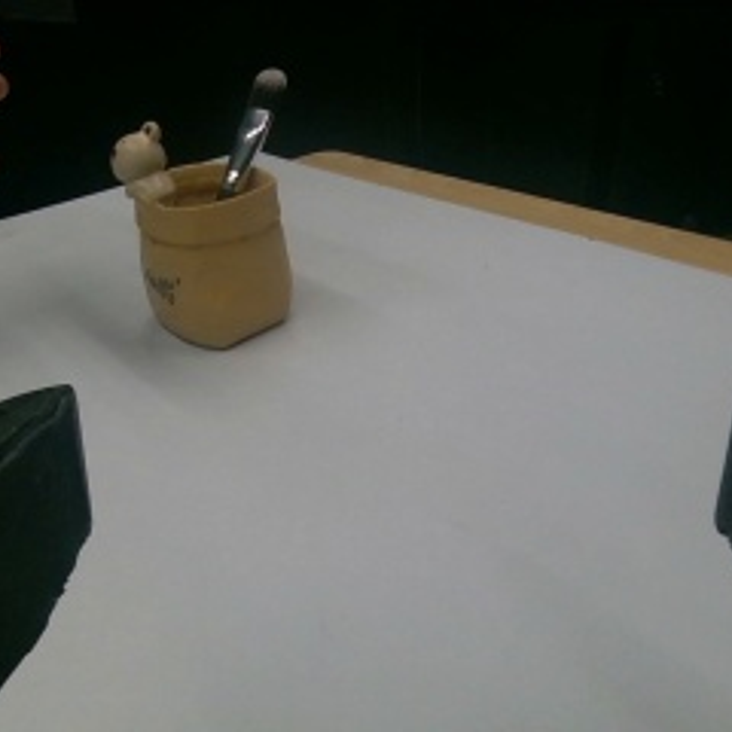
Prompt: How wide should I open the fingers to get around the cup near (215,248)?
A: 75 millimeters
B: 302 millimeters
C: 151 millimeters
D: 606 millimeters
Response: A

